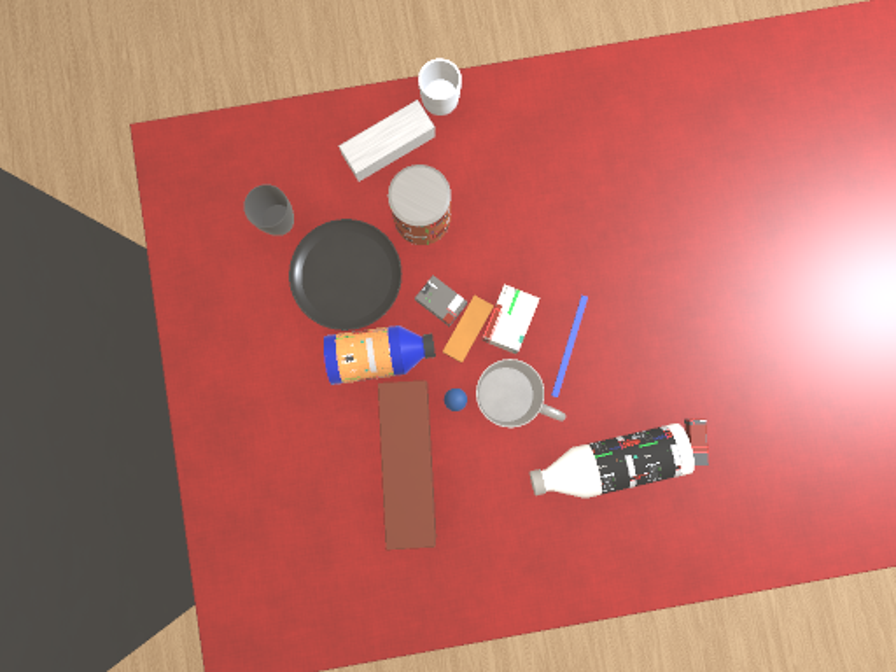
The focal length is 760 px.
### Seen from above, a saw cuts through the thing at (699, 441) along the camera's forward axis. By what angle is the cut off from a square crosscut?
89 degrees.

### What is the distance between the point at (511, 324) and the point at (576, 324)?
9.5 centimeters.

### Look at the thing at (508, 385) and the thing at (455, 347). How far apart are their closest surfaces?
3.2 centimeters.

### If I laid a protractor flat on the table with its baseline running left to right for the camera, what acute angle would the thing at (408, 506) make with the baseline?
87 degrees.

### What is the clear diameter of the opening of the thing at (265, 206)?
5.2 centimeters.

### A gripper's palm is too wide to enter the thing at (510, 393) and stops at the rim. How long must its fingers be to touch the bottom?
6.8 centimeters.

